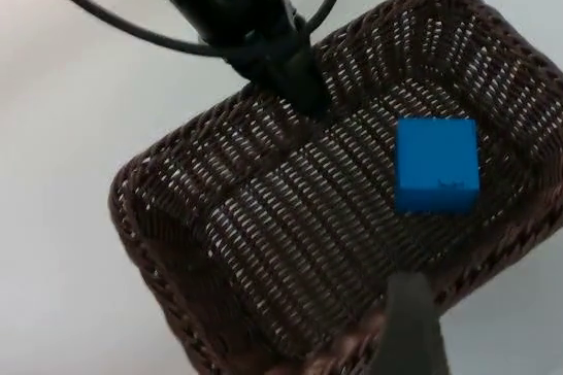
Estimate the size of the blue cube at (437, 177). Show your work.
Real size ~ 7.1 cm
Opposite edges: (437, 118), (437, 211)
Apparent size = 211 - 118 = 93 px
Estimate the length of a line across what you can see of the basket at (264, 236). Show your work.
Real size ~ 31.5 cm
Opposite edges: (166, 317), (556, 68)
Apparent size = sqrt((556 - 166)**2 + (317 - 68)**2) = 463 px
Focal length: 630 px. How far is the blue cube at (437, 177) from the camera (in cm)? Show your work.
Depth = focal length * real size / apparent size = 630 * 7.1 / 93 = 48.1 cm
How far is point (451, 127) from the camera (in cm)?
46.7
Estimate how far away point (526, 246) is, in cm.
38.3
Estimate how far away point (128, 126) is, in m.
0.550
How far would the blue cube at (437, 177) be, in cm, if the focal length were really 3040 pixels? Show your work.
Depth = focal length * real size / apparent size = 3040 * 7.1 / 93 = 232.1 cm
